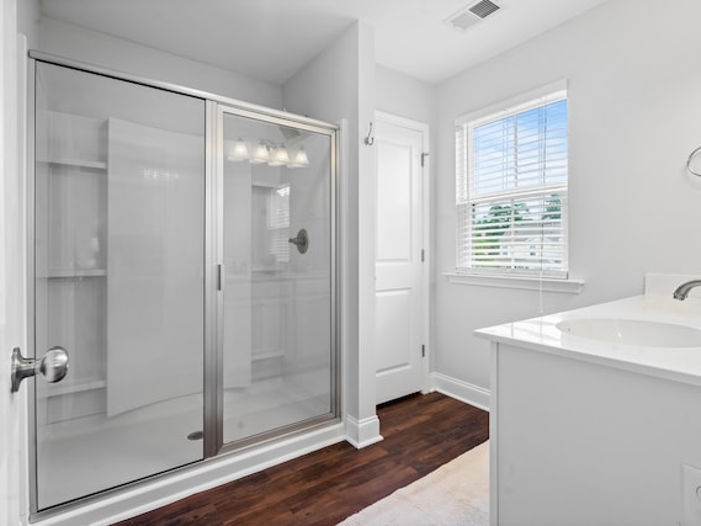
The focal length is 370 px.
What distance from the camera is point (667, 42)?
1.92m

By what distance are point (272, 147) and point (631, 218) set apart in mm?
2063

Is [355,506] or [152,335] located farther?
[152,335]

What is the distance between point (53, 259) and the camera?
1.68 metres

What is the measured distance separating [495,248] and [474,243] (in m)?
0.19

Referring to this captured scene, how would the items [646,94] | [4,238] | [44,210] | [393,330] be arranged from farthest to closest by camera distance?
[393,330]
[646,94]
[44,210]
[4,238]

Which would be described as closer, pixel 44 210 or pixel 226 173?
pixel 44 210

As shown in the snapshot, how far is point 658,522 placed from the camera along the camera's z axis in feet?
2.79

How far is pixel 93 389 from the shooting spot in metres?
1.93

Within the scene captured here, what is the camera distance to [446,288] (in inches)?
122

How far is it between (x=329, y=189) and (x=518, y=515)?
6.19ft

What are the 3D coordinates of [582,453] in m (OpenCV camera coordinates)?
(0.61, 0.50, 0.99)

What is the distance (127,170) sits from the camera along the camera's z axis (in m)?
1.94

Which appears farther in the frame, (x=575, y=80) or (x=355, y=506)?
(x=575, y=80)

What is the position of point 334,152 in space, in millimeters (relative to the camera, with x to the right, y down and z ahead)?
(-104, -717, 2393)

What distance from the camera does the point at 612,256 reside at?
84.0 inches

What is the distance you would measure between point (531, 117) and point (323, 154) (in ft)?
4.77

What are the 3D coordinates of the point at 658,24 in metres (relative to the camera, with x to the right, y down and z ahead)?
(1.60, -1.24, 1.95)

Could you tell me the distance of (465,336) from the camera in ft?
9.72

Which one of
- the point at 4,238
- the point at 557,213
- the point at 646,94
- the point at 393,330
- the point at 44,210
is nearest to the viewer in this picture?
the point at 4,238

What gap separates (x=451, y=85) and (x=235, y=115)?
1.90 m

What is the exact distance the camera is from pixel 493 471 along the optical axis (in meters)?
1.20

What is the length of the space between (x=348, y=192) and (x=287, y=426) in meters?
1.48
